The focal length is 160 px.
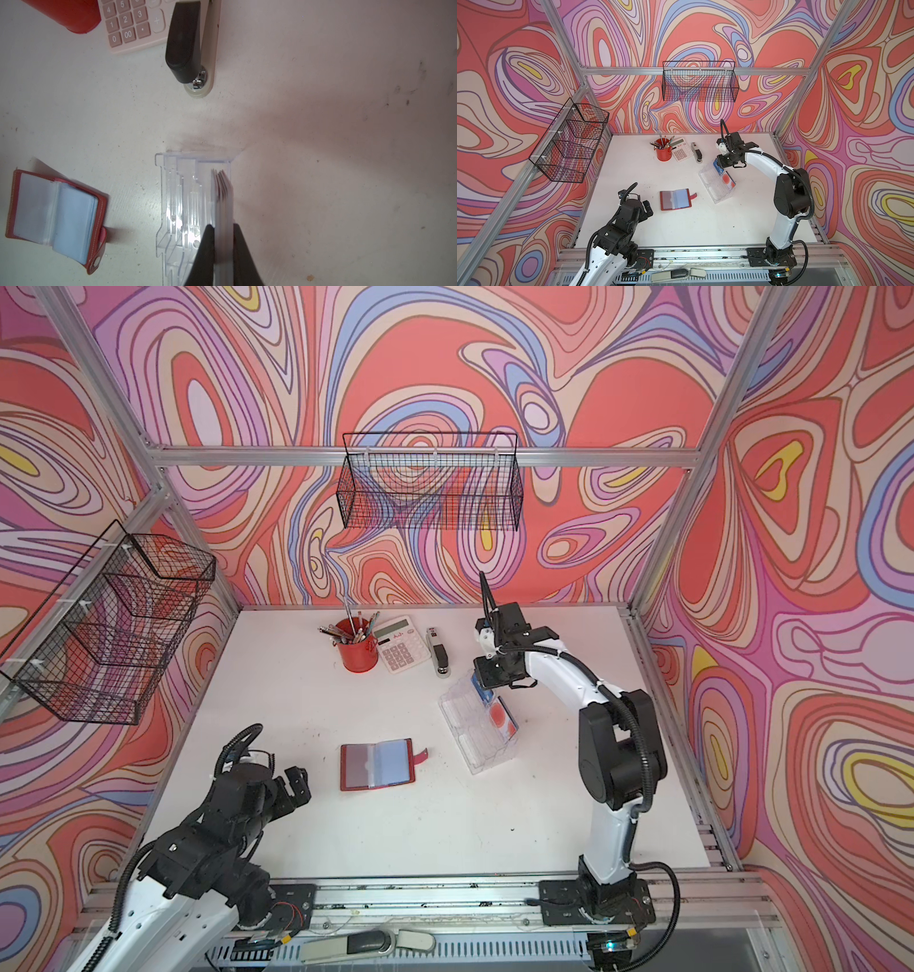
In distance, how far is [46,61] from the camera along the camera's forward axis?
0.259 metres

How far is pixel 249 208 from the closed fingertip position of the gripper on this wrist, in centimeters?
10.3

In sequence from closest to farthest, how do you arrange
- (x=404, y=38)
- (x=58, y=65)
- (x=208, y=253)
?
1. (x=208, y=253)
2. (x=404, y=38)
3. (x=58, y=65)

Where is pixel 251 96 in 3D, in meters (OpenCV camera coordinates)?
(0.039, -0.050, 0.187)

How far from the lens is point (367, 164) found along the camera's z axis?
162 millimetres

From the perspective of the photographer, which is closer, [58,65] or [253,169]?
[253,169]

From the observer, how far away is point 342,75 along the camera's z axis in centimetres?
16.7

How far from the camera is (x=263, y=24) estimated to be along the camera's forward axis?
7.21 inches

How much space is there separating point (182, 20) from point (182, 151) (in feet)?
0.431

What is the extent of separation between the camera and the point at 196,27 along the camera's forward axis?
0.472 ft

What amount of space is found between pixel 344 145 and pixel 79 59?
1.221ft

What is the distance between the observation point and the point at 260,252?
0.607 feet

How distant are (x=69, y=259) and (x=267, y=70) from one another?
1.275ft

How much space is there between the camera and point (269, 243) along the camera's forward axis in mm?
183

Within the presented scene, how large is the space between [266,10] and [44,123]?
0.367m

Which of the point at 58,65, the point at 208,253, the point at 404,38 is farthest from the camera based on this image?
the point at 58,65

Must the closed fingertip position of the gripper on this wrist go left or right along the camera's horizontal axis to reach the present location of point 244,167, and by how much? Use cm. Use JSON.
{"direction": "right", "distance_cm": 3.1}

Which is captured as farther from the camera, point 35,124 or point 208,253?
point 35,124

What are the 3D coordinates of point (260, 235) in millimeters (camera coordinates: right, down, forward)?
(49, 101, 185)

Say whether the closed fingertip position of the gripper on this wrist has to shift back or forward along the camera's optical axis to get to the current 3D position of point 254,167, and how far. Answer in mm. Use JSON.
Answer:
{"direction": "forward", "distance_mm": 92}

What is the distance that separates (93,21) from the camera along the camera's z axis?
0.229m

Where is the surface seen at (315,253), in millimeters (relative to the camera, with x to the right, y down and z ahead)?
(104, 112, 173)

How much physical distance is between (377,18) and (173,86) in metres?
0.230

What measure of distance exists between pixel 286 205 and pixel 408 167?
0.119 metres

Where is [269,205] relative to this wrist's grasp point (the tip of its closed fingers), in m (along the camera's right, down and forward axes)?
(0.058, 0.018, 0.089)

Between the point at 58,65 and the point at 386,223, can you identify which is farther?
the point at 58,65

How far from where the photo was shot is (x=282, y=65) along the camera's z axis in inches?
7.06
